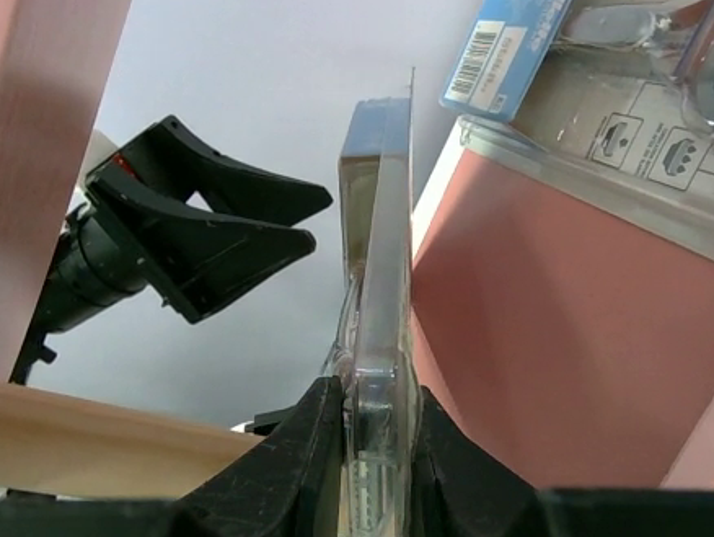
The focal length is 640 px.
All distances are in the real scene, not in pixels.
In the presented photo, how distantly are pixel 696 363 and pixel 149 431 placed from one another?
0.16m

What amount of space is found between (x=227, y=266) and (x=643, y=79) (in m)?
0.25

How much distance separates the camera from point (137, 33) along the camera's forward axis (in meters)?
0.70

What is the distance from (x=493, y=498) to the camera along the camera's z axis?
7.6 centimetres

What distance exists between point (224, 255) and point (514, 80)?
20.3 cm

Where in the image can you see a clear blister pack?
(379, 240)

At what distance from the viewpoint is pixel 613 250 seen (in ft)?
0.61

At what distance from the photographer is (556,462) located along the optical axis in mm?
178

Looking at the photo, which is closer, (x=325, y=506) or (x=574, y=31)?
(x=325, y=506)

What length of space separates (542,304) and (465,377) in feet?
0.15

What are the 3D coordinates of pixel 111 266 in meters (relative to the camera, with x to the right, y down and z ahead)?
(-0.149, -0.001, 0.395)

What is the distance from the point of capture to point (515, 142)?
24.3 cm

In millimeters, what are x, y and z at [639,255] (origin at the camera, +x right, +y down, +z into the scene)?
(78, -4, 176)

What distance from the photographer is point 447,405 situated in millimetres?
236

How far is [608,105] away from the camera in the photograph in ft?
0.67

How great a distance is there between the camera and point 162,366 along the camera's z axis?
866mm

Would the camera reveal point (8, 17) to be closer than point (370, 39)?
Yes

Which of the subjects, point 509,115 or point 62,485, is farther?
point 509,115
